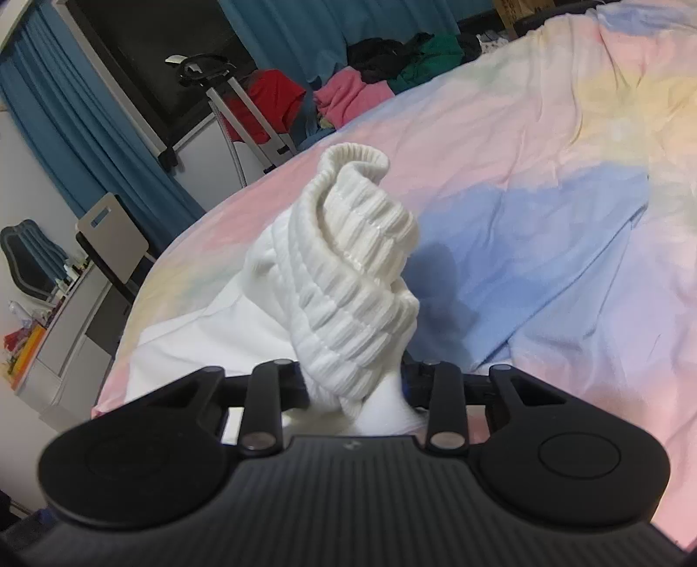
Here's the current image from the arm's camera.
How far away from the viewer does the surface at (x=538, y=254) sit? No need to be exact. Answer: about 23 centimetres
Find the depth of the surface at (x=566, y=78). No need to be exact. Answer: about 41 centimetres
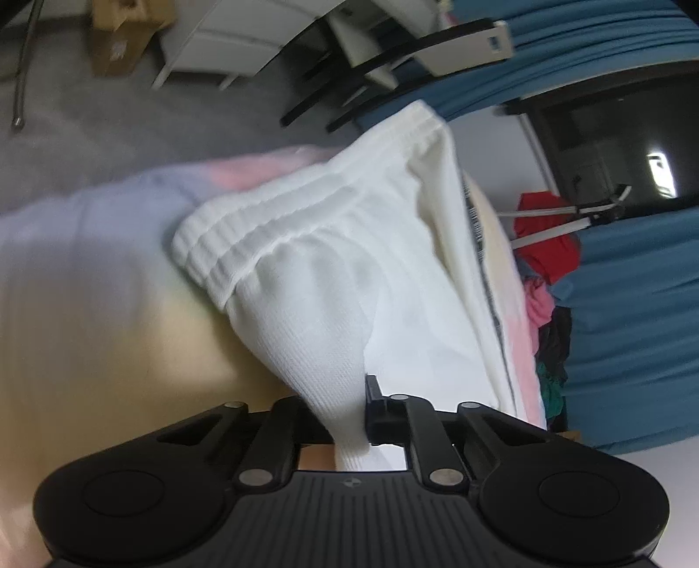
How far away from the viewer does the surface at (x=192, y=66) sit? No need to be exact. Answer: about 76 centimetres
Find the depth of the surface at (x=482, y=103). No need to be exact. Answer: about 143 centimetres
